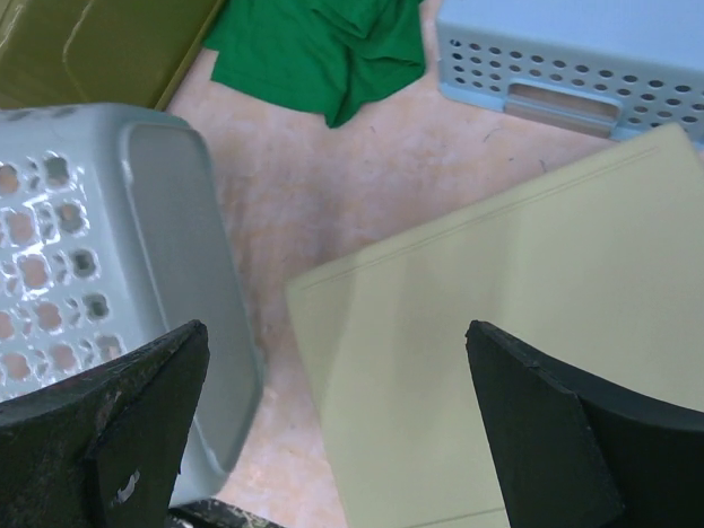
(1) Between point (x=643, y=80) and point (x=511, y=339), what's closest to the camera?
Solution: Going with point (x=511, y=339).
(2) How far is point (x=511, y=339) from point (x=643, y=80)?
Solution: Around 243 millimetres.
(3) Point (x=37, y=293) is how far from the camera?
Solution: It's roughly 208 millimetres from the lens.
(4) Find the depth of point (x=416, y=465).
Solution: It's roughly 269 millimetres from the lens.
(5) Does point (x=158, y=483) fall at a range of less than 50 millimetres from the camera? Answer yes or no.
Solution: No.
